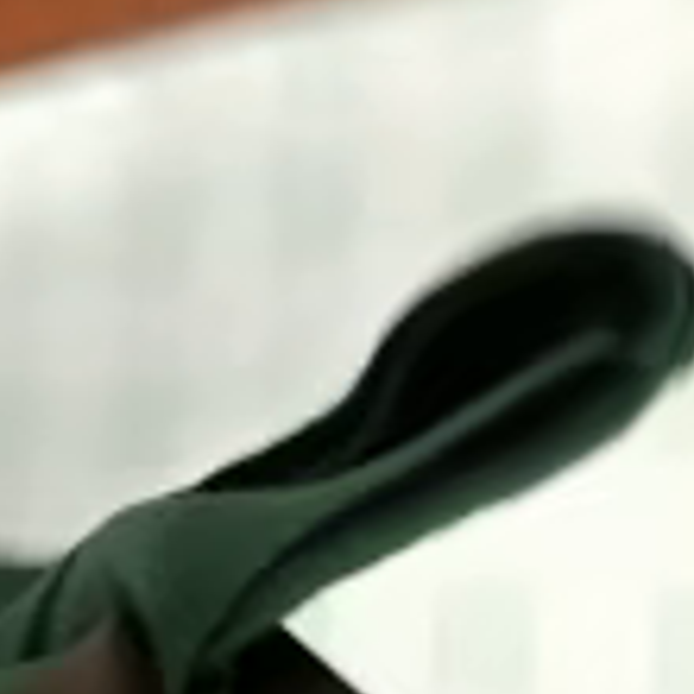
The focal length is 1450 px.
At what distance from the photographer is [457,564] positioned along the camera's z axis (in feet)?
1.704

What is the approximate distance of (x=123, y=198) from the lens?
613mm

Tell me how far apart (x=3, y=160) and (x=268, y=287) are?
16.1cm

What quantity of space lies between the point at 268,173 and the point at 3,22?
0.189 metres

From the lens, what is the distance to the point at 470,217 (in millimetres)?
533

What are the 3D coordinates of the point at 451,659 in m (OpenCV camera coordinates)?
(0.036, 0.110, 0.515)

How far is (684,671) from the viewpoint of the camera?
47.8cm

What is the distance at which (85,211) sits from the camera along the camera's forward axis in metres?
0.622

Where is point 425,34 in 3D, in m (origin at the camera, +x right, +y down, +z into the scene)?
(0.029, -0.117, 0.548)

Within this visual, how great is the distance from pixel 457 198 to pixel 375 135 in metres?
0.044

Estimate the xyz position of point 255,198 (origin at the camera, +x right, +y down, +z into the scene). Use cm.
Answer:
(-3.7, -6.0, 58.0)

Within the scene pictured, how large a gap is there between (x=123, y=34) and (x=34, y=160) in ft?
0.227

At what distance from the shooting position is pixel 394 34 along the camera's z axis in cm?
55.4

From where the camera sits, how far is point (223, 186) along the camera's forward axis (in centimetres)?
58.8

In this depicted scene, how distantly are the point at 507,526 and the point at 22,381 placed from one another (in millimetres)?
233

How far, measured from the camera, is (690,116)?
0.496 m

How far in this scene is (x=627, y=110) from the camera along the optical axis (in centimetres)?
50.7

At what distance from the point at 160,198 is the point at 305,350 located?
9.9 cm
